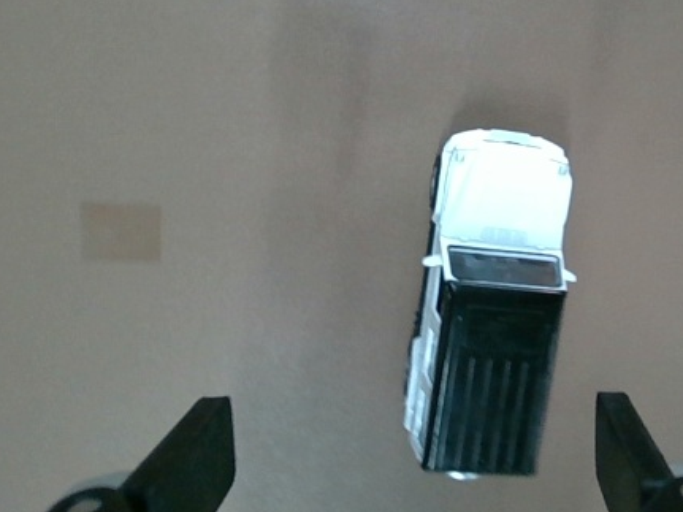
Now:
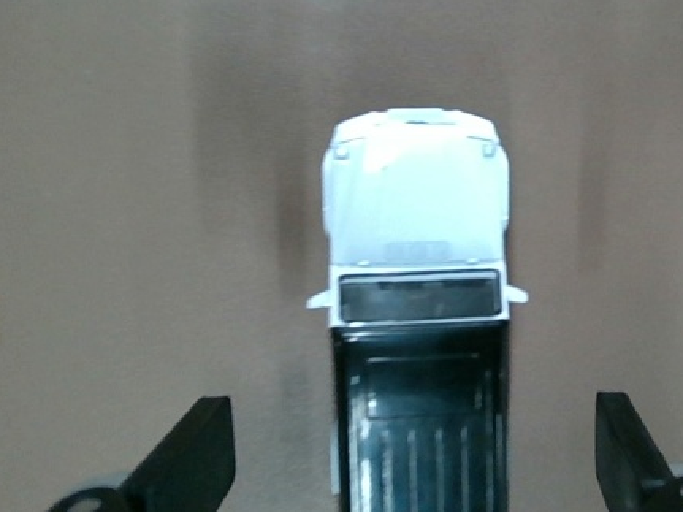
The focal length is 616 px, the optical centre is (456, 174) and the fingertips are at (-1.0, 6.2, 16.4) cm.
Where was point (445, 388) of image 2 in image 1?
[517, 332]
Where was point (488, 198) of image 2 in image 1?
[557, 205]
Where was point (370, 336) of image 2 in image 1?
[470, 290]
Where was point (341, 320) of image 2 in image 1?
[453, 276]
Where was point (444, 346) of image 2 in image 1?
[520, 303]
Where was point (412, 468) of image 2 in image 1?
[484, 384]
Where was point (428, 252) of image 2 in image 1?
[511, 237]
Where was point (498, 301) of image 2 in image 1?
[558, 278]
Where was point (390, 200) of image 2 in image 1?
[489, 196]
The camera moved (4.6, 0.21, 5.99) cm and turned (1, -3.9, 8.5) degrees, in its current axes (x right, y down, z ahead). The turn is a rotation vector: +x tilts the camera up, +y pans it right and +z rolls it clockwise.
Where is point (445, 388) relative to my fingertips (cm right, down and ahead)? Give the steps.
Match in image 1: (517, 332)
Lens distortion: small
Without the rotation = (517, 332) rotated by (-1, 3.9, -8.5) degrees = (584, 331)
Parallax in x = 584 - 445 = 139 px
Pixels from centre = 584 - 456 = 128 px
Depth = (focal length · move right - pixels from centre · move ahead) / parallax = (616 · 4.6 - 128 · 5.99) / 139 = (2833.6 - 766.72) / 139 = 2066.88 / 139 = 14.9 cm
Right of the camera = (x - centre x) · depth / focal length = (445 - 456) · 14.9 / 616 = -0.3 cm
Down from the camera = (y - centre y) · depth / focal length = (388 - 174) · 14.9 / 616 = 5.2 cm
From the fingertips = (right, down, depth) - fingertips = (-0.3, 5.2, 14.9) - (-1.0, 6.2, 16.4) = (0.7, -1.0, -1.5) cm
Between the fingers? maybe
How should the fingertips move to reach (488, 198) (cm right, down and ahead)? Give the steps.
Match in image 1: (557, 205)
Lens distortion: small
Without the rotation = (557, 205) rotated by (-1, 3.9, -8.5) degrees = (605, 198)
Parallax in x = 605 - 488 = 117 px
Pixels from centre = 605 - 456 = 149 px
Depth = (focal length · move right - pixels from centre · move ahead) / parallax = (616 · 4.6 - 149 · 5.99) / 117 = (2833.6 - 892.51) / 117 = 1941.09 / 117 = 16.6 cm
Right of the camera = (x - centre x) · depth / focal length = (488 - 456) · 16.6 / 616 = 0.9 cm
Down from the camera = (y - centre y) · depth / focal length = (198 - 174) · 16.6 / 616 = 0.6 cm
From the fingertips = (right, down, depth) - fingertips = (0.9, 0.6, 16.6) - (-1.0, 6.2, 16.4) = (1.9, -5.6, 0.2) cm
Between the fingers? no
